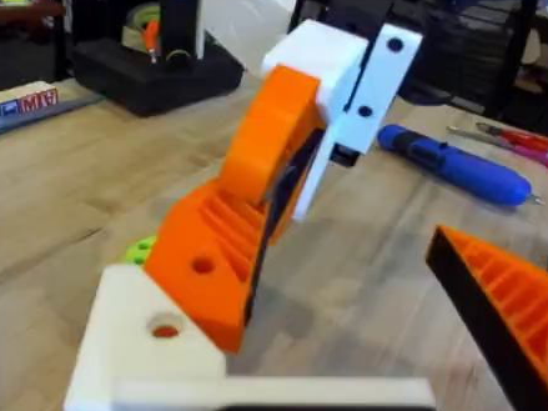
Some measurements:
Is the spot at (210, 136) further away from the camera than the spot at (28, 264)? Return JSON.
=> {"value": true}
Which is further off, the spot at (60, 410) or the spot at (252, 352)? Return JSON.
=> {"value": "spot at (252, 352)"}
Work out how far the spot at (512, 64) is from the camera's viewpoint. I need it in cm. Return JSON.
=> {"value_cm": 157.1}
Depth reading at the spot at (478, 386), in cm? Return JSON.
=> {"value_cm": 37.0}
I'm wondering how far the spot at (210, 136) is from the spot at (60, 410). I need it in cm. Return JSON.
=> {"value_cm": 42.3}
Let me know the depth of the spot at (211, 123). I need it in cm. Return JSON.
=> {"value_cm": 66.6}
